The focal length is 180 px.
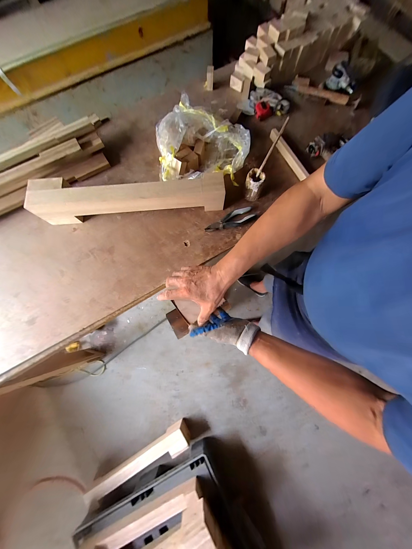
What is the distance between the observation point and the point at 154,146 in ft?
2.356

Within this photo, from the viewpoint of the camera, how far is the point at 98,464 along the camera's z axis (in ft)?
3.573

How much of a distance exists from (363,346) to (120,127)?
3.441 feet

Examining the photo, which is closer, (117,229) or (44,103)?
(117,229)

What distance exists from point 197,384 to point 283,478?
72.5cm

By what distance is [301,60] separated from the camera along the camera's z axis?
0.709 metres

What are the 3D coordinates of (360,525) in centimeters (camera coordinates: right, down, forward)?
(88.3, 143.1, 100.4)

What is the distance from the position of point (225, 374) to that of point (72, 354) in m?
0.946

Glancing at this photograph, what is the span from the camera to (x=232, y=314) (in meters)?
1.244

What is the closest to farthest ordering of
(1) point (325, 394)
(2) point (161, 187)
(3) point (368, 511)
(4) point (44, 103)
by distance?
(1) point (325, 394) < (2) point (161, 187) < (3) point (368, 511) < (4) point (44, 103)

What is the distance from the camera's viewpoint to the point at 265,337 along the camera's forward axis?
39.6cm

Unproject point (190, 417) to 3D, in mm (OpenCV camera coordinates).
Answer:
(-100, 926, 1136)

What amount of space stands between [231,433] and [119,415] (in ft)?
2.404

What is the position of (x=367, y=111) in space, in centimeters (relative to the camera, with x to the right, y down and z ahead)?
(66.2, -66.8, 72.2)

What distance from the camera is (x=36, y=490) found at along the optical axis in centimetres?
107.0

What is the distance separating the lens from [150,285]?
0.614 m

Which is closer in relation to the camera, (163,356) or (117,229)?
(117,229)

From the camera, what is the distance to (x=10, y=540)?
3.308 ft

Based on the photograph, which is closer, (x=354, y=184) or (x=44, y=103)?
(x=354, y=184)

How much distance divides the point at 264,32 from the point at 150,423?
6.315 feet

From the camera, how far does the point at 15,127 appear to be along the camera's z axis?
130.2cm

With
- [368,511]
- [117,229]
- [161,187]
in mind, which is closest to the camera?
[161,187]

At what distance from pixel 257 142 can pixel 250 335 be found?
2.548ft
